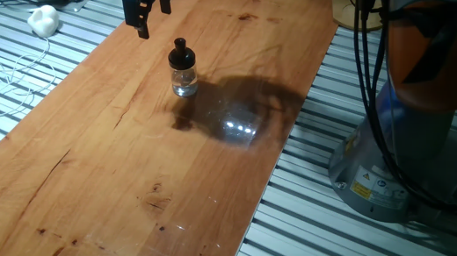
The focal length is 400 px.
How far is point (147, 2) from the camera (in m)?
0.761
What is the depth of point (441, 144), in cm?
64.4
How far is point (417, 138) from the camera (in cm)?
64.6
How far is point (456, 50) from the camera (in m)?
0.464
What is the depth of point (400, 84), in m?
0.515
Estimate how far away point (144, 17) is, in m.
0.769
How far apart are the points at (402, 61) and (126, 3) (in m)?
0.472
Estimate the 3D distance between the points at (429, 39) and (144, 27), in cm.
50.0
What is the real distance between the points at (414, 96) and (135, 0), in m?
0.480
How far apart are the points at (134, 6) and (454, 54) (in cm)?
50.9
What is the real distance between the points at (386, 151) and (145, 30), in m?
0.489
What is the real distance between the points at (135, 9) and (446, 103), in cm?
51.7
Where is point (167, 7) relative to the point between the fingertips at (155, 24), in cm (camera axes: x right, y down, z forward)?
2.3, -3.8, 1.2
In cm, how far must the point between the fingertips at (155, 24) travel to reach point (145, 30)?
5.5
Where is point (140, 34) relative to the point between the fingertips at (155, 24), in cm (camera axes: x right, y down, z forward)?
-2.6, 2.9, -4.0
